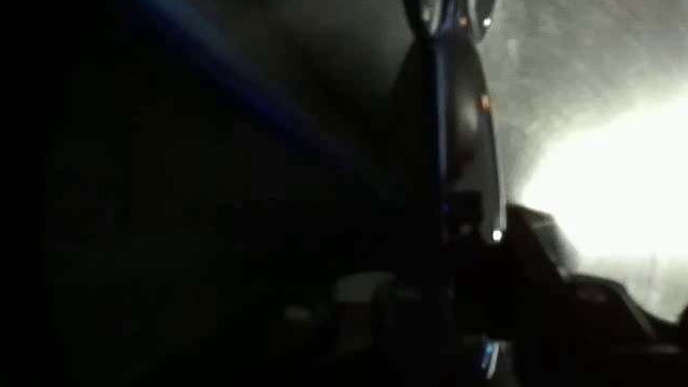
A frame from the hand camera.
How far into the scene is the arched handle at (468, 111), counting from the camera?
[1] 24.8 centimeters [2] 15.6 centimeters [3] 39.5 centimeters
[2] 15.6 centimeters
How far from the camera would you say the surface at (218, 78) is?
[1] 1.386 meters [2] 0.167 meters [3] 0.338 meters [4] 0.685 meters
[2] 0.167 meters
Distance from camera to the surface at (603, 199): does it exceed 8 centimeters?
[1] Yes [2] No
[1] Yes
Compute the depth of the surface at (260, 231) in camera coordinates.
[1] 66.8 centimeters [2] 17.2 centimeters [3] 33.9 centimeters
[2] 17.2 centimeters
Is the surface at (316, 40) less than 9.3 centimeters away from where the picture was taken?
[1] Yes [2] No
[2] No
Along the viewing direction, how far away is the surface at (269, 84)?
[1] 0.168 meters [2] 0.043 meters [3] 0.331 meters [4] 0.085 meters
[1] 0.168 meters
